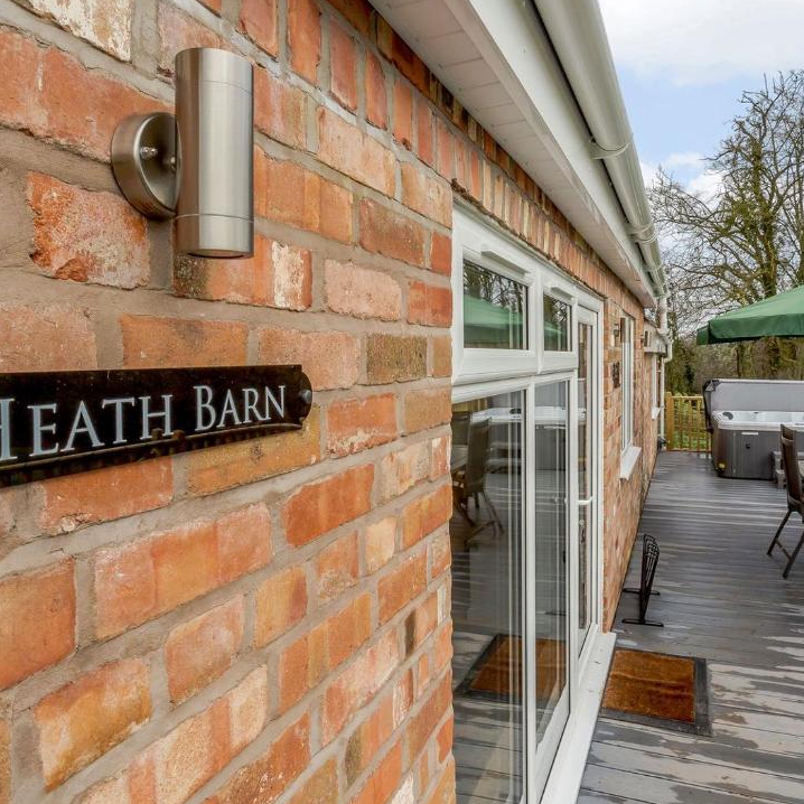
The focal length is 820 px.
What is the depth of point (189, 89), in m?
0.812
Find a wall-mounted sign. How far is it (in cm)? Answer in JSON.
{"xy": [47, 424], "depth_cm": 72.1}
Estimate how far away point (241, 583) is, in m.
0.959
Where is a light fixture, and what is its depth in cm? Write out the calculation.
Position in the image: (196, 155)
Edge pixels: (192, 253), (201, 49)
Size in pixels = √((201 - 192)² + (253 - 49)²) = 204 px
Physical size ≈ 20.2 cm
Depth = focal length · physical size / size in pixels = 820 · 20.2 / 204 = 81.2 cm
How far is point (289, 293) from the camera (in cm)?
105.0
